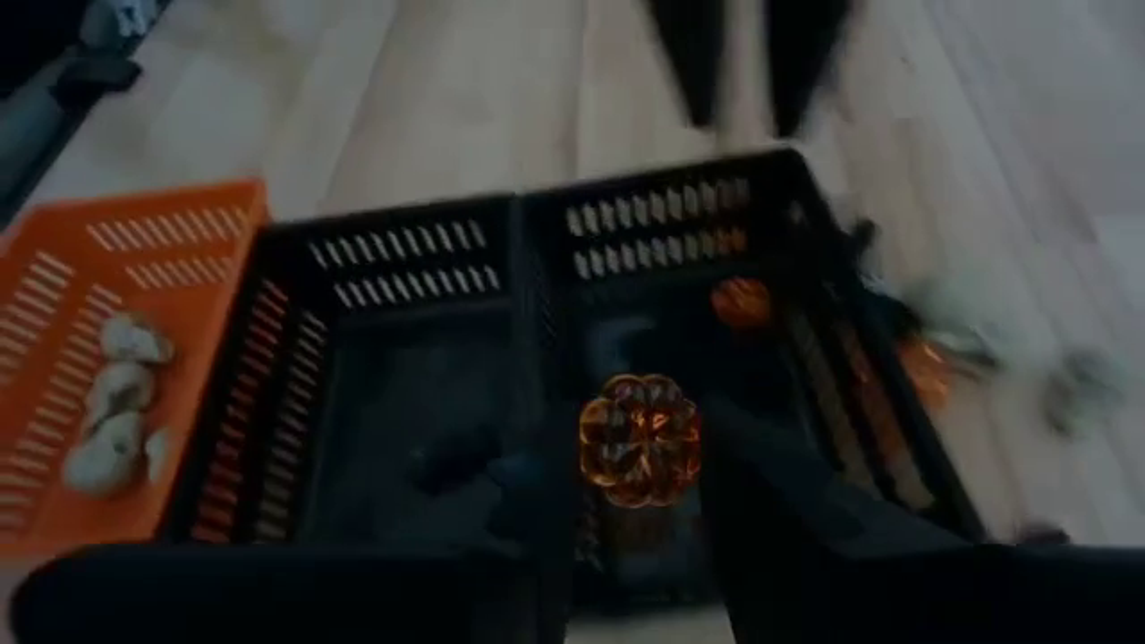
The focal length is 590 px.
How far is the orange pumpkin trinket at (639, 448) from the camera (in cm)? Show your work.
Physical size ≈ 2.2 cm
Edges: (639, 376), (639, 507)
Size in the image = 507 − 376 = 131 px
Distance from the camera = focal length × physical size / size in the image = 590 × 2.2 / 131 = 9.9 cm
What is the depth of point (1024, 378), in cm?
22.4
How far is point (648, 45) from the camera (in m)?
0.359
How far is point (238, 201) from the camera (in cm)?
25.2
